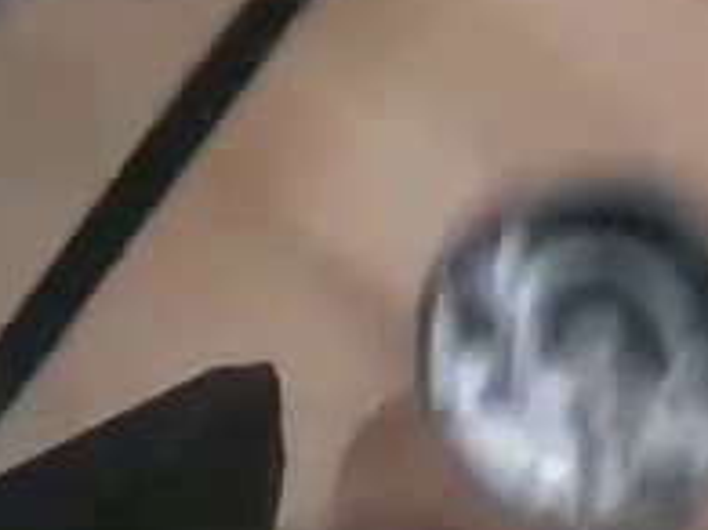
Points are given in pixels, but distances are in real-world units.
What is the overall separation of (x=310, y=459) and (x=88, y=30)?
14.0 cm

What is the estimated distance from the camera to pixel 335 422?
34.9 centimetres

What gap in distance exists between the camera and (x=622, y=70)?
31.6 centimetres

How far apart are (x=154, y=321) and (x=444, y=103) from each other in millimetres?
107

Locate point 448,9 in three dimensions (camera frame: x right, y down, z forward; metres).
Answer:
(0.027, -0.072, 0.330)

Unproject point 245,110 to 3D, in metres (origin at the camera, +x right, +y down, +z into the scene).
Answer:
(-0.029, -0.045, 0.350)

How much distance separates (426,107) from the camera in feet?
1.10

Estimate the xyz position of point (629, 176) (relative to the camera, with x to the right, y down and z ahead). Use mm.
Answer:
(76, -24, 318)

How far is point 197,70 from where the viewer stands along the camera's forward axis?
1.157ft

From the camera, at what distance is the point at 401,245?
33.9cm

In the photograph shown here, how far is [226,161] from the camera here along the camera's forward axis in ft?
1.16

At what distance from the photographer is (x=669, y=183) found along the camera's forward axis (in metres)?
0.32

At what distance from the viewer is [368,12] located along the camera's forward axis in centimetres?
33.7

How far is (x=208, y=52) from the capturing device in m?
0.35
